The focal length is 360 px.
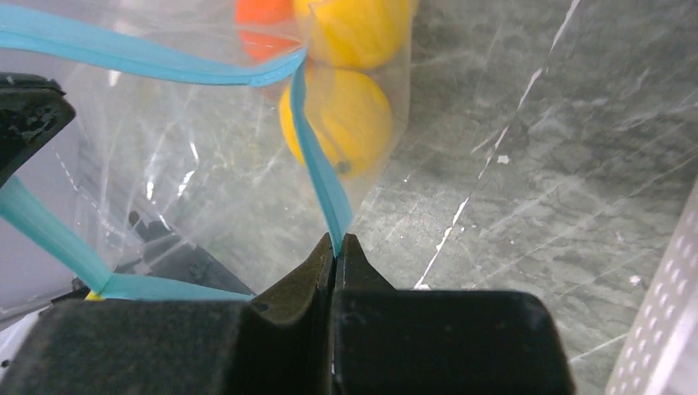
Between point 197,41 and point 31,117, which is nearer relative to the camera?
point 31,117

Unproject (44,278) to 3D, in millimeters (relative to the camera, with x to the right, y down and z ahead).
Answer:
(-524, 139, 594)

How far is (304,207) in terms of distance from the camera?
0.350 m

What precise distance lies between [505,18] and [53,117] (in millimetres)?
253

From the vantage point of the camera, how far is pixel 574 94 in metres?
0.226

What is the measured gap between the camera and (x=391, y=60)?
27.4 centimetres

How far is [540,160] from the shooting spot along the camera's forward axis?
0.793 ft

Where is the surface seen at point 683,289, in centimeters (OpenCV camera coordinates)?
(16.1, 4.6, 17.4)

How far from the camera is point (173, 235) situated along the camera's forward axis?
1.515 ft

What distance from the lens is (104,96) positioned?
479 millimetres

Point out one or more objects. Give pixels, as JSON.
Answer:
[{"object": "zipper", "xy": [317, 173]}]

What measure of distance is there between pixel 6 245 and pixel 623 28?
77.2 cm

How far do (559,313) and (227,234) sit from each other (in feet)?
1.103

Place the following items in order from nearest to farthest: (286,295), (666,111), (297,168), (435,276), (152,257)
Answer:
(286,295) → (666,111) → (435,276) → (297,168) → (152,257)

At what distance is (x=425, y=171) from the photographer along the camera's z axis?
0.283 meters

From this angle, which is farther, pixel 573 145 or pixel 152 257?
pixel 152 257

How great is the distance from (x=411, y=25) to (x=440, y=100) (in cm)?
6.1

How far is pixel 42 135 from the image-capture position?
121 mm
